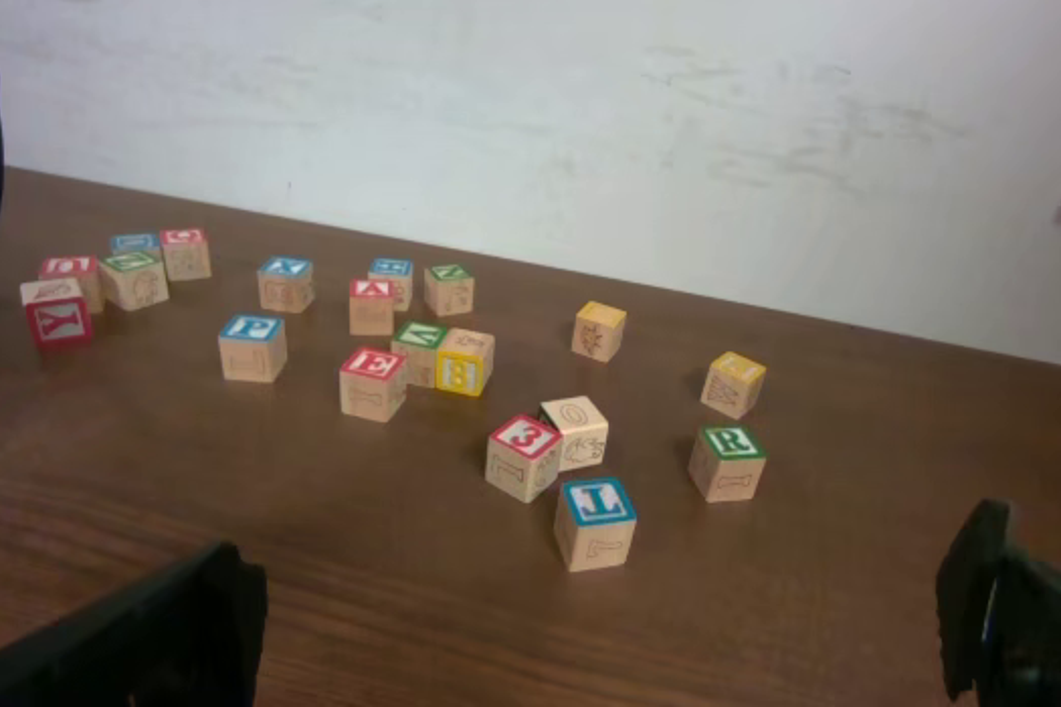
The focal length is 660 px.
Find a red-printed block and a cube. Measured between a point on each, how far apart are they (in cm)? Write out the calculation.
Red-printed block: at (57, 314), depth ≈ 40.9 cm
Cube: at (597, 518), depth ≈ 30.5 cm
Offset across the image ≈ 35.0 cm
Depth offset = 40.9 − 30.5 = 10.4 cm
Distance = √(offset across the image² + depth offset²) = √(35.0² + 10.4²) = 36.5 cm
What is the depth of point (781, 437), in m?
0.439
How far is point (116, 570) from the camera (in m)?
0.280
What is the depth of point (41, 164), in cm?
66.4
